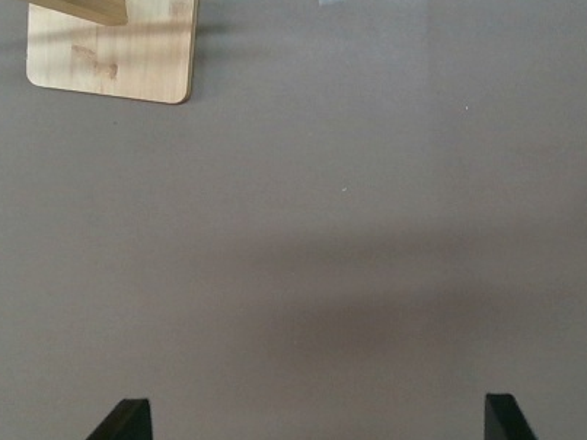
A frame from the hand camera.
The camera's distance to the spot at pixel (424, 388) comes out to 0.588 metres.
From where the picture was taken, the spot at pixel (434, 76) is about 0.526 metres away.
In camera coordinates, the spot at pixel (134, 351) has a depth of 0.629 metres.
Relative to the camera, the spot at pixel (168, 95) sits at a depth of 0.564 metres.
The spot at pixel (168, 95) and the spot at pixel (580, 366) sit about 0.499 metres from each other.
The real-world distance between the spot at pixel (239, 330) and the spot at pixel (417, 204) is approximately 0.227 metres.
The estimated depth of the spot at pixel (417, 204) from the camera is 0.553 metres.
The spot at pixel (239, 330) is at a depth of 0.606 metres.
